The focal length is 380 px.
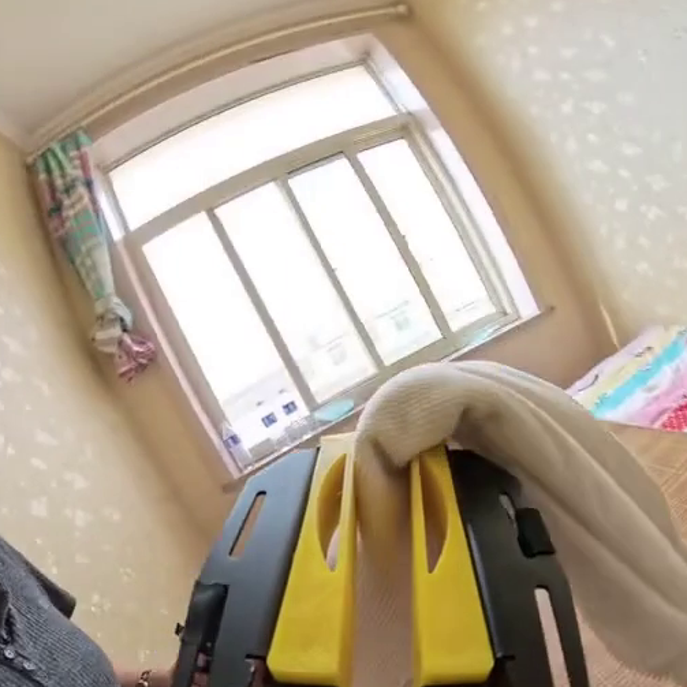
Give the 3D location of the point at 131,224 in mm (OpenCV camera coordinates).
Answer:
(-1203, -734, 2053)

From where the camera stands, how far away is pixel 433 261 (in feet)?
6.790

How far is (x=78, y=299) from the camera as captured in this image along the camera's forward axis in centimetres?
169.0

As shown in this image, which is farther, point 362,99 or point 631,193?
point 362,99

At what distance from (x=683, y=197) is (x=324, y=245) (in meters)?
1.642

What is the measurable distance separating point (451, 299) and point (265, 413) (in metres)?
1.131

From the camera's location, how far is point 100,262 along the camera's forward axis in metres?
1.633

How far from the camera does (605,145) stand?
132.4 centimetres

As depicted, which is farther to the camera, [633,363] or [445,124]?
[445,124]

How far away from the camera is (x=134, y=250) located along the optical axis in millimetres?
1980

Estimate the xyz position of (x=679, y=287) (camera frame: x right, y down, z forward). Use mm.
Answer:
(1348, -325, 1230)

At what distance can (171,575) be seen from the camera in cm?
123.7

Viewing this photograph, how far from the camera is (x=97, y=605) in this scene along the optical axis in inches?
31.46

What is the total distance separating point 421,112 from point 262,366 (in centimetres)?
166.2

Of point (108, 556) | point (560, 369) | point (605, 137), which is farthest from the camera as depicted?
point (560, 369)

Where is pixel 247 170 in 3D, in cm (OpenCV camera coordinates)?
(-53.3, -98.5, 208.4)

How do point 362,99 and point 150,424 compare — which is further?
point 362,99

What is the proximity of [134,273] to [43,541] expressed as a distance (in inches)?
56.59

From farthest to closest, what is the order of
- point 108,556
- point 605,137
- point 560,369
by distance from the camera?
point 560,369 > point 605,137 > point 108,556

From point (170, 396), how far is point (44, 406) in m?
0.631

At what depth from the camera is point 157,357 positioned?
1731 millimetres

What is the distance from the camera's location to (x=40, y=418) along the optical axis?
1.078m

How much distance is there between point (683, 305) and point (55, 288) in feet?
9.142
